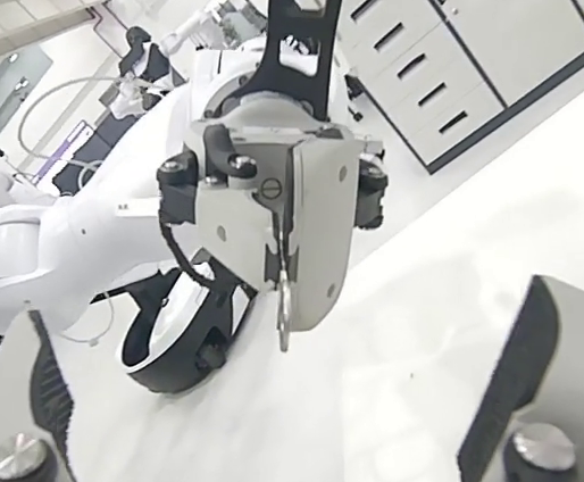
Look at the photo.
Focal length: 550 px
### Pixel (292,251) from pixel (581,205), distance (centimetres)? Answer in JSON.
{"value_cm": 30.7}

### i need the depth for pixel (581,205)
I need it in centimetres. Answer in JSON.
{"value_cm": 39.6}

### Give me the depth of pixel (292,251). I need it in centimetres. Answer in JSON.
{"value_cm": 16.7}

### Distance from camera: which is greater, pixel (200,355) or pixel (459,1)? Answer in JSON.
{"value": "pixel (200,355)"}

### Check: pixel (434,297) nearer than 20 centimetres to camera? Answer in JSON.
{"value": false}

